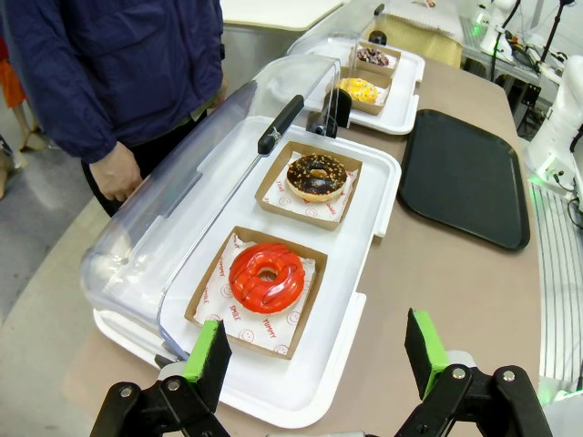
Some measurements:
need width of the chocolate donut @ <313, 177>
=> Roughly 9.2 cm
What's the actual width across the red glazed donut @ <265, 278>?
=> Roughly 8.7 cm
